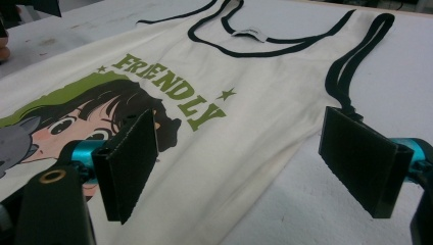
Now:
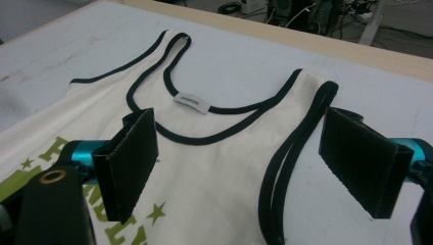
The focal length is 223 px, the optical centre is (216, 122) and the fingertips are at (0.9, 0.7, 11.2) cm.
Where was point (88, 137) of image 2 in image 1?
[153, 56]
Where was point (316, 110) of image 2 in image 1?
[372, 37]
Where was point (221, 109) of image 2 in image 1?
[277, 40]
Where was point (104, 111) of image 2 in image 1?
[167, 41]
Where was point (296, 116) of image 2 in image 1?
[352, 42]
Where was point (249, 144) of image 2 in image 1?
[309, 58]
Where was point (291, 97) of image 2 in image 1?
[346, 31]
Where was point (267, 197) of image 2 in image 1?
[332, 86]
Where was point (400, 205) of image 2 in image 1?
out of view
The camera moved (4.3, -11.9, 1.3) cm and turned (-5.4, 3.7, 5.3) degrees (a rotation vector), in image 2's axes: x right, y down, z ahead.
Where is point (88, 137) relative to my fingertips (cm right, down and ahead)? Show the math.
In image 1: (153, 56)
Lens distortion: small
With the camera's turn undone = (153, 56) rotated by (5.4, -3.7, -5.3) degrees = (128, 38)
Parallax in y = 38 - 137 = -99 px
Pixels from centre = 38 - 122 = -84 px
Depth = (focal length × move down - pixels from centre × move ahead) / parallax = (223 × (-11.9) - (-84) × 1.3) / (-99) = (-2653.7 - (-109.2)) / (-99) = -2544.5 / (-99) = 25.7 cm
Right of the camera ≈ -14.9 cm
Down from the camera ≈ 1.8 cm
Offset = (right, down, depth) - fingertips = (-14.9, 1.8, 25.7) - (0.9, 0.7, 11.2) = (-15.8, 1.1, 14.5) cm
Between the fingers? no
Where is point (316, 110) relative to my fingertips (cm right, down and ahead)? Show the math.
In image 1: (372, 37)
Lens distortion: small
With the camera's turn undone = (372, 37) rotated by (5.4, -3.7, -5.3) degrees = (348, 2)
Parallax in y = 2 - 110 = -108 px
Pixels from centre = 2 - 122 = -120 px
Depth = (focal length × move down - pixels from centre × move ahead) / parallax = (223 × (-11.9) - (-120) × 1.3) / (-108) = (-2653.7 - (-156)) / (-108) = -2497.7 / (-108) = 23.1 cm
Right of the camera = (x - centre x) × depth / focal length = (316 - 216) × 23.1 / 223 = 10.4 cm
Down from the camera = (y - centre y) × depth / focal length = (110 - 122) × 23.1 / 223 = -1.2 cm
Offset = (right, down, depth) - fingertips = (10.4, -1.2, 23.1) - (0.9, 0.7, 11.2) = (9.5, -1.9, 11.9) cm
Between the fingers? no
